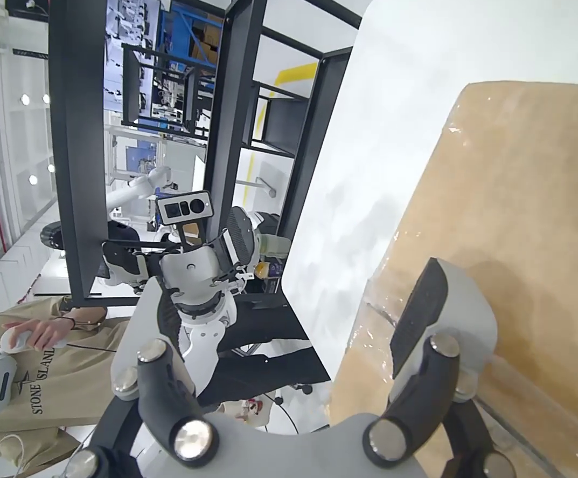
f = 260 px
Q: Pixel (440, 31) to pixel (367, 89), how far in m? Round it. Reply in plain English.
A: Taking depth into account, pixel (440, 31) and pixel (367, 89) are 0.13m apart.
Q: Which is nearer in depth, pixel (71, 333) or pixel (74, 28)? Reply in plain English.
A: The nearer to the camera, of pixel (71, 333) and pixel (74, 28), is pixel (74, 28).
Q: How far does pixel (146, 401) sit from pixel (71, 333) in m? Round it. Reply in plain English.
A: Measured point to point, pixel (71, 333) and pixel (146, 401) are 0.94m apart.
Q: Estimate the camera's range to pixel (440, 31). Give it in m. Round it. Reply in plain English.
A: Measured from the camera, pixel (440, 31) is 0.30m away.
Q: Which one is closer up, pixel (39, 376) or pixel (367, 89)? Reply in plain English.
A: Between pixel (39, 376) and pixel (367, 89), the one that comes first in depth is pixel (367, 89).
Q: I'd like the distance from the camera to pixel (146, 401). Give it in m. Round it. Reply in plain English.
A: The distance between the camera and pixel (146, 401) comes out to 0.07m.
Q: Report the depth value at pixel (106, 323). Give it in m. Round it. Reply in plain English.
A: The distance between the camera and pixel (106, 323) comes out to 0.83m.
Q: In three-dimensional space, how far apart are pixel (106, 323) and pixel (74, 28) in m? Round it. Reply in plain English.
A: The estimated distance from pixel (74, 28) to pixel (106, 323) is 0.77m.
